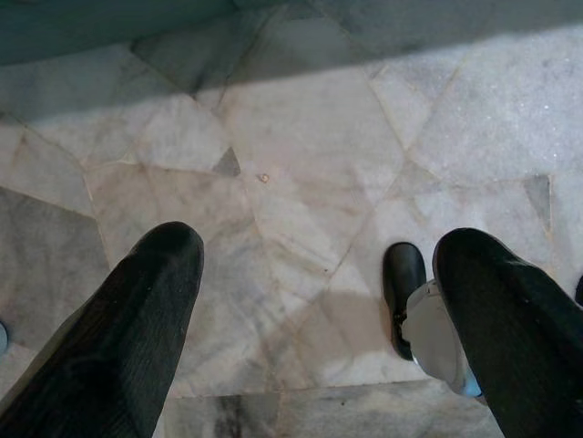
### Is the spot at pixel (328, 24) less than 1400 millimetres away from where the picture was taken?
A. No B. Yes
B. Yes

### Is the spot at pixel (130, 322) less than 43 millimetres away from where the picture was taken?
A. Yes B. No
B. No

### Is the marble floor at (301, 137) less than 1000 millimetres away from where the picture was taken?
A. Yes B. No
A. Yes

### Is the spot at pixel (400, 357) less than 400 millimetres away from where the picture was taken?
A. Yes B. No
B. No

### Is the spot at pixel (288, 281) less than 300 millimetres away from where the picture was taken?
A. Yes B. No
B. No

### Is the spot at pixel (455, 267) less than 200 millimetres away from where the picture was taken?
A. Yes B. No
A. Yes

